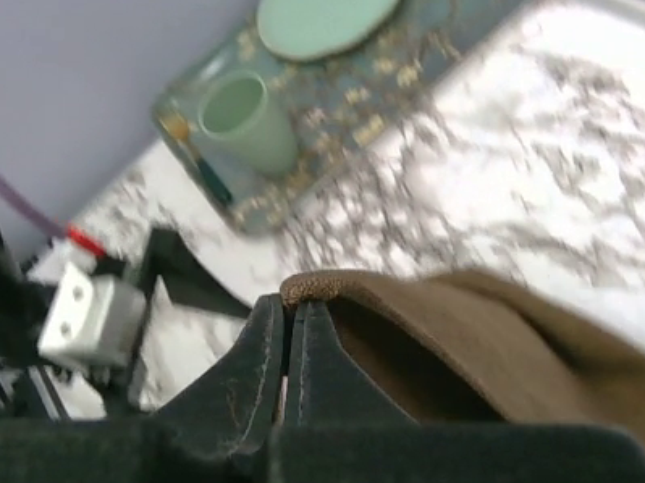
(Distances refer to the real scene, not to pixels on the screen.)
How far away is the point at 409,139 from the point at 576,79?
0.17 m

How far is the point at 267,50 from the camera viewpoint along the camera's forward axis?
2.668ft

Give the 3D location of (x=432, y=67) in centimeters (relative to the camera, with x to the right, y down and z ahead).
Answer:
(12.2, -19.4, 70.0)

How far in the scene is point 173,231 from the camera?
42.0cm

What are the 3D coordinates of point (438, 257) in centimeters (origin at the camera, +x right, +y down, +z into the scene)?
(11.0, 1.5, 60.2)

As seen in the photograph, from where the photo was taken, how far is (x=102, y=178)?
0.88 meters

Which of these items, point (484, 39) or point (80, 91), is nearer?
point (484, 39)

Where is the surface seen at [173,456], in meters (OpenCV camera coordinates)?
(-0.010, 0.014, 0.041)

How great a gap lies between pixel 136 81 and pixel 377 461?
86.1cm

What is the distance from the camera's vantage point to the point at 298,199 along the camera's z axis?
0.69 meters

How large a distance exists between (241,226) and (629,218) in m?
0.39

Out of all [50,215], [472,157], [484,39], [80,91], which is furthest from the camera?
[50,215]

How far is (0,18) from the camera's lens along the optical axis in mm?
688

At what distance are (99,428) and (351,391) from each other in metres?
0.06

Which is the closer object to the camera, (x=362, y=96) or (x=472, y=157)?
(x=472, y=157)

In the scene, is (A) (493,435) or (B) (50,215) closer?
(A) (493,435)

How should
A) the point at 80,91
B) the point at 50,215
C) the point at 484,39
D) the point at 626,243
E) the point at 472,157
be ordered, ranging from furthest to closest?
1. the point at 50,215
2. the point at 80,91
3. the point at 484,39
4. the point at 472,157
5. the point at 626,243

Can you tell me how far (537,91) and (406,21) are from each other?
0.626 feet

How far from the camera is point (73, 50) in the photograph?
75.5 centimetres

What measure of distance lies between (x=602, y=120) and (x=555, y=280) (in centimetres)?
16.9

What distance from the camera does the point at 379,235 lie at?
0.64 m

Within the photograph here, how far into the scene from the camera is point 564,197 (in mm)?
579

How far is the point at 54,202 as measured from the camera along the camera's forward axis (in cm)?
86.2
